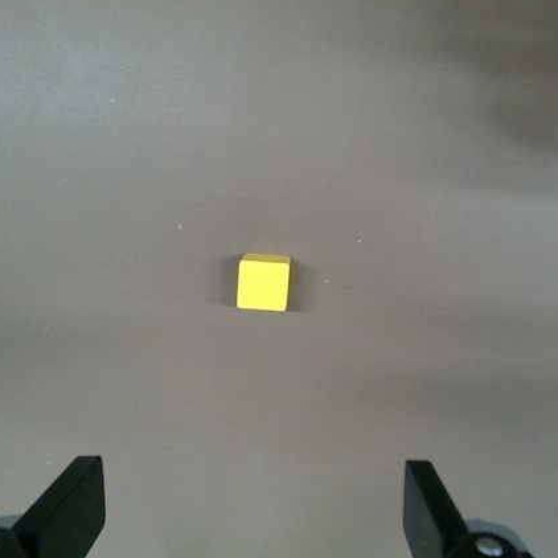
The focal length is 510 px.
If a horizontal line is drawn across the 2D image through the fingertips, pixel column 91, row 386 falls above it.
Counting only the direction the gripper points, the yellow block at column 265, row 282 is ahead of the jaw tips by 352 mm.
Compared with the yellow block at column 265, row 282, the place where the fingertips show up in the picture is lower.
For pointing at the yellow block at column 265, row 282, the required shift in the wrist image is up.
